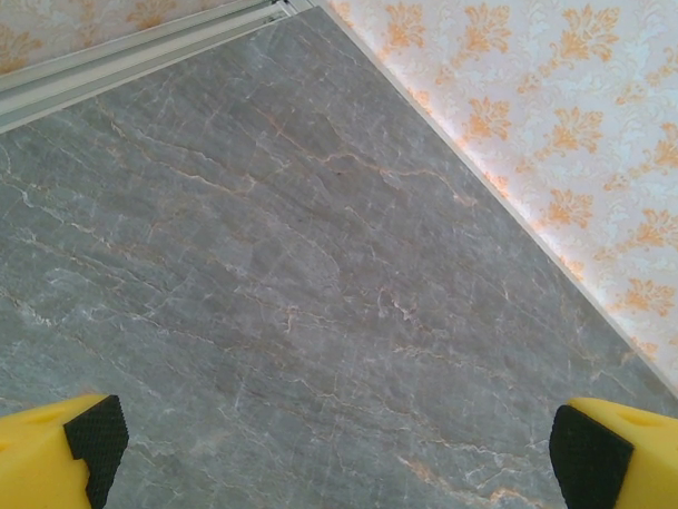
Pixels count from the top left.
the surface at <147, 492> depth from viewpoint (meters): 0.25
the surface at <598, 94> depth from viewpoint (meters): 0.43
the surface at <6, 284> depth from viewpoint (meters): 0.25
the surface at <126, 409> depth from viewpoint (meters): 0.26
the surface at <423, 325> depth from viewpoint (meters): 0.39
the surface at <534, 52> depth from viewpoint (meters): 0.44
